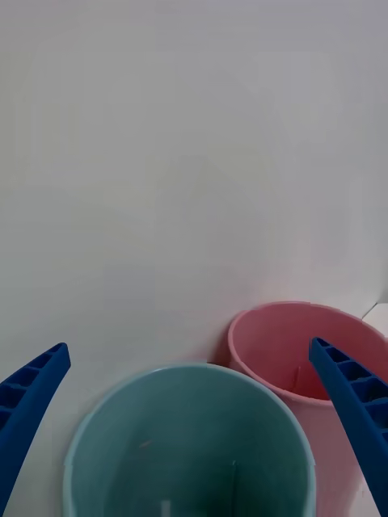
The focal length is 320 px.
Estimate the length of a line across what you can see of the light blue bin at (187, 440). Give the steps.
Real size ≈ 16.6 cm
Edges: (73, 440), (306, 440)
Size in the image = 306 - 73 = 233 px
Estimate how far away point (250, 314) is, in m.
0.375
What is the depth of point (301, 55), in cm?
31.4
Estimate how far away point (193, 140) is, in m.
0.252
